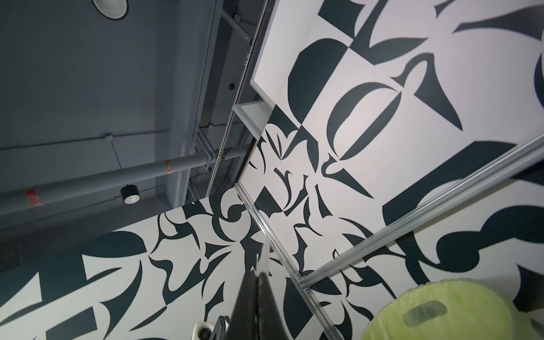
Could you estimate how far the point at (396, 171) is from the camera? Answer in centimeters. approx. 49 cm
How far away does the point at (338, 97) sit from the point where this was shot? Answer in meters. approx. 0.55 m
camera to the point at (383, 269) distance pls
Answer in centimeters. approx. 57 cm
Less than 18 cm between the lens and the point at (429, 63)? no
